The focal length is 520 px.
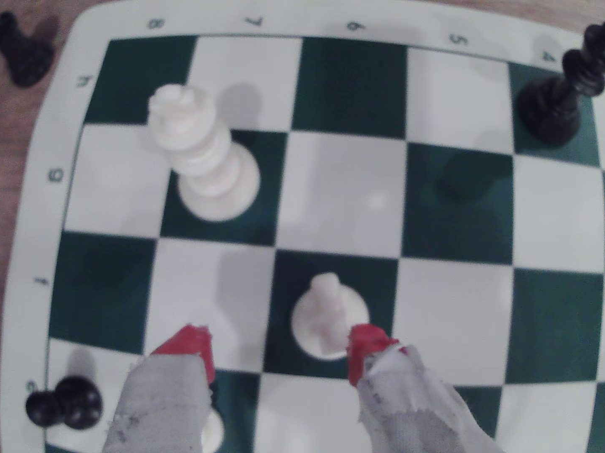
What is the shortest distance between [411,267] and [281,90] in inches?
2.75

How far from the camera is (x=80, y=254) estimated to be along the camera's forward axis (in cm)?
15.5

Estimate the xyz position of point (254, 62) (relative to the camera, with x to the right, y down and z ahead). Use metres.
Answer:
(-0.016, -0.056, 0.167)

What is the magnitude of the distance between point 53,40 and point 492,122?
6.73 inches

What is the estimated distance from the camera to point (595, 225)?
150mm

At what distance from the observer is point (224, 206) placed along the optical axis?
15.1 centimetres

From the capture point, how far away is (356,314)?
0.454 feet

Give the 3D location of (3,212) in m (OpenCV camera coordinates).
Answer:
(-0.109, -0.006, 0.161)

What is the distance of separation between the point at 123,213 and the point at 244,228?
0.132ft

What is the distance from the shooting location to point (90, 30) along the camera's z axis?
0.573ft

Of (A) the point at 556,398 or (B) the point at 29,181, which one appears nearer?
(A) the point at 556,398

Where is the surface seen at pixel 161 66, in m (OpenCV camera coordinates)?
(-0.049, -0.057, 0.169)

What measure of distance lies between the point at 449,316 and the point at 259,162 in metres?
0.07

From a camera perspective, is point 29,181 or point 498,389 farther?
point 29,181

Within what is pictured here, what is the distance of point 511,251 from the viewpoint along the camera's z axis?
150 mm

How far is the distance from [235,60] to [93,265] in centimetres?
8.3

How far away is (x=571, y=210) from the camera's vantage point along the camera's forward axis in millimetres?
152

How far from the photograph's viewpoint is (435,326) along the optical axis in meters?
0.15

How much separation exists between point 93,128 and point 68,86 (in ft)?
0.08

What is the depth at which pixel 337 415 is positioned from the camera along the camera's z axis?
14.1 centimetres
